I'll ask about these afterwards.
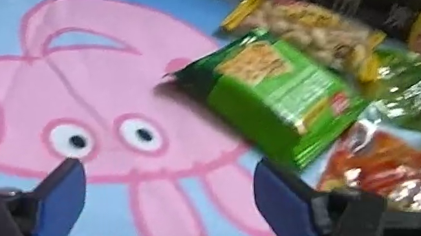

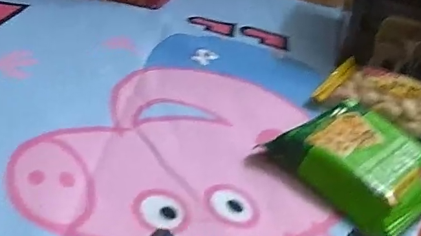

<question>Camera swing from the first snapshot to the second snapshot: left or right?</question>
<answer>Left.</answer>
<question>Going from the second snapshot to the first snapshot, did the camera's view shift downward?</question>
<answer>Yes.</answer>
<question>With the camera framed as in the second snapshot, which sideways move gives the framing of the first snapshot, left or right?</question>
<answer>Right.</answer>
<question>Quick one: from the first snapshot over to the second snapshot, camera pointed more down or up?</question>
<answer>Up.</answer>
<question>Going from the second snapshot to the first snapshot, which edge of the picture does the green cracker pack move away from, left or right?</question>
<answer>Right.</answer>
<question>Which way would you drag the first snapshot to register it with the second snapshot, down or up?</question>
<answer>Down.</answer>
